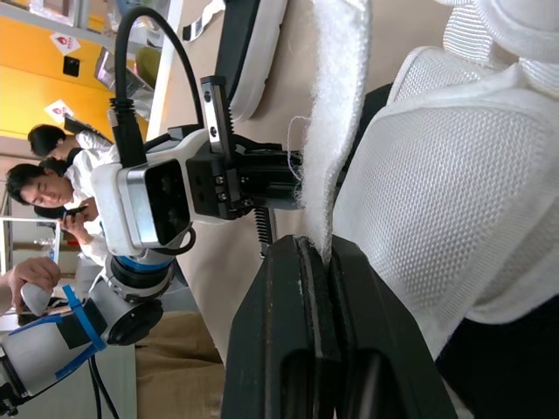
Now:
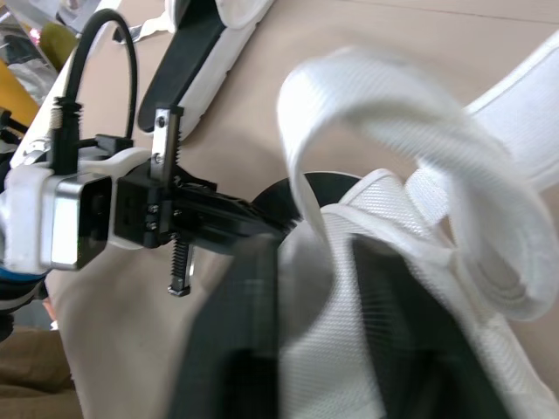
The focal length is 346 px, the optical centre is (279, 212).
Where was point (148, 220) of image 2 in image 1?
[218, 192]
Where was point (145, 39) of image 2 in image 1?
[208, 27]
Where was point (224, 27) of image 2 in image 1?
out of view
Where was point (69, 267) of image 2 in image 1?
[157, 245]
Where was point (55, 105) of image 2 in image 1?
[111, 106]
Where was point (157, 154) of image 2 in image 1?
[213, 128]
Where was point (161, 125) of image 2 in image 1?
[208, 99]
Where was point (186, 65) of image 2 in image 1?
[239, 36]
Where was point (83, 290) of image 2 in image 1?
[206, 271]
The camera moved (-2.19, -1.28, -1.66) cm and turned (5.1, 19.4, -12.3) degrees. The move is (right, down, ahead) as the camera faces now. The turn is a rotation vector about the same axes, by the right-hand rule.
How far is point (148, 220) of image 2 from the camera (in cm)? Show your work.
Match in image 1: (218, 192)
Lens distortion: small
Corrected for the turn = (218, 192) rotated by (-5.1, -19.4, 12.3) degrees = (89, 195)
Shift in x = 89 - 148 = -59 px
Pixels from centre = 89 - 279 = -190 px
Depth = (focal length · move right - pixels from centre · move ahead) / shift = (346 · (-2.19) - (-190) · (-1.66)) / (-59) = (-757.74 - 315.4) / (-59) = -1073.14 / (-59) = 18.2 cm
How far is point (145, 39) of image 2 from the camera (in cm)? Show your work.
Match in image 1: (208, 27)
Lens distortion: small
Corrected for the turn = (208, 27) rotated by (-5.1, -19.4, 12.3) degrees = (123, 22)
Shift in x = 123 - 145 = -22 px
Pixels from centre = 123 - 279 = -156 px
Depth = (focal length · move right - pixels from centre · move ahead) / shift = (346 · (-2.19) - (-156) · (-1.66)) / (-22) = (-757.74 - 258.96) / (-22) = -1016.7 / (-22) = 46.2 cm
